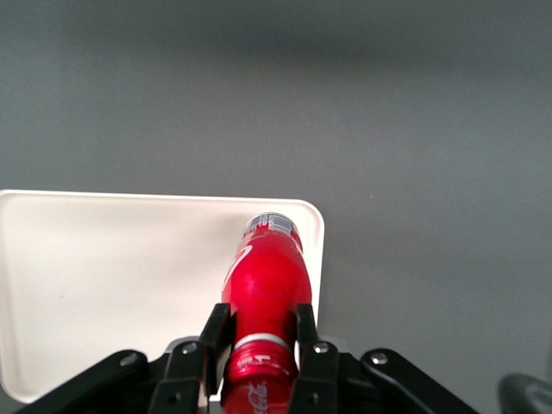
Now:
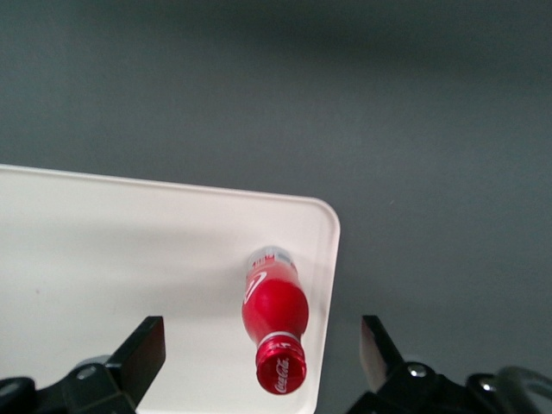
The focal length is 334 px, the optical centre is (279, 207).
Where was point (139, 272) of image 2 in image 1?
[146, 274]
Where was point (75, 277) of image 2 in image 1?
[91, 283]
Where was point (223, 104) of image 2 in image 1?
[208, 119]
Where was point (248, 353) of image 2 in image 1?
hidden
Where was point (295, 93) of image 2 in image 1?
[274, 103]
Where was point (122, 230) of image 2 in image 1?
[127, 240]
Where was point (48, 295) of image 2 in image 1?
[70, 299]
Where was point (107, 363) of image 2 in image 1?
on the gripper
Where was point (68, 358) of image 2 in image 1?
[93, 351]
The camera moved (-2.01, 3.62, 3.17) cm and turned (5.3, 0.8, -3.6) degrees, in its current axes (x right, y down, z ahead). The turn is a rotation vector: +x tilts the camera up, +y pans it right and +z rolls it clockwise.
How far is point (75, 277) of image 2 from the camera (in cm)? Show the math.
Match in image 1: (91, 283)
Lens distortion: small
Without the rotation = (91, 283) rotated by (-5.3, -0.8, 3.6) degrees = (75, 304)
Parallax in y = 304 - 277 = 27 px
Pixels from centre = 304 - 207 = 97 px
Depth = (focal length * move down - pixels from centre * move ahead) / parallax = (334 * 3.62 - 97 * 3.17) / 27 = (1209.08 - 307.49) / 27 = 901.59 / 27 = 33.4 cm
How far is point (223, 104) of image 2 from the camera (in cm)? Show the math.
Match in image 1: (208, 119)
Lens distortion: small
Without the rotation = (208, 119) rotated by (-5.3, -0.8, 3.6) degrees = (209, 147)
Parallax in y = 147 - 104 = 43 px
Pixels from centre = 147 - 207 = -60 px
Depth = (focal length * move down - pixels from centre * move ahead) / parallax = (334 * 3.62 - (-60) * 3.17) / 43 = (1209.08 - (-190.2)) / 43 = 1399.28 / 43 = 32.5 cm
